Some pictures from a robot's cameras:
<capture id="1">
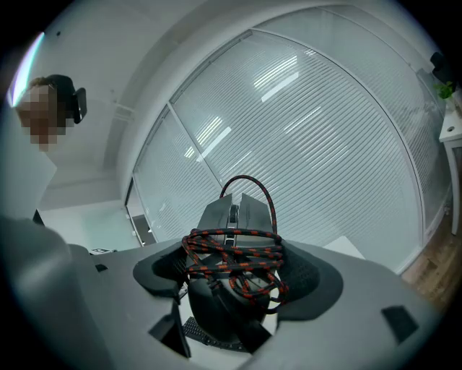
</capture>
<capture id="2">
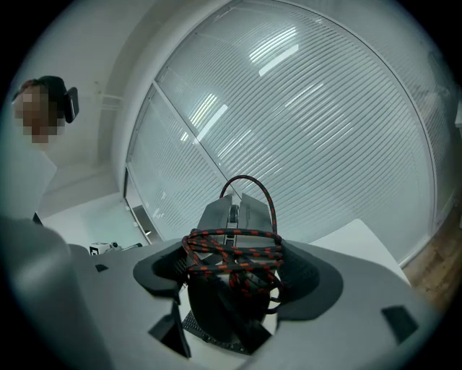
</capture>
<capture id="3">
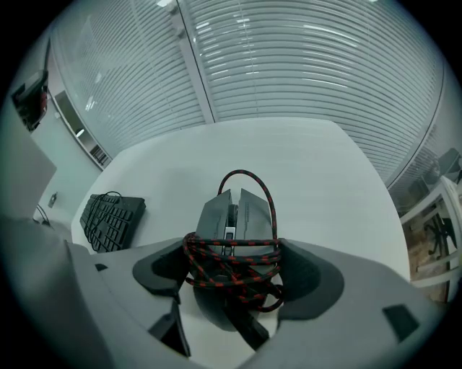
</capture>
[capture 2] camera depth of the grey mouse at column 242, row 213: 113 millimeters
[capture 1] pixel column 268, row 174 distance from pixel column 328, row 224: 431 millimeters
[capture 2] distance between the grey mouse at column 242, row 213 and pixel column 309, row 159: 447 millimeters
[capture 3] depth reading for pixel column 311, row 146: 193 millimeters
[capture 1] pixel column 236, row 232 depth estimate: 94 millimeters
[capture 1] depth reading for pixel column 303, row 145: 492 millimeters
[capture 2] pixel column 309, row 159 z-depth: 394 millimeters
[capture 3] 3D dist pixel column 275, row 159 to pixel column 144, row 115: 588 millimeters
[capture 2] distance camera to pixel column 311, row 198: 418 millimeters
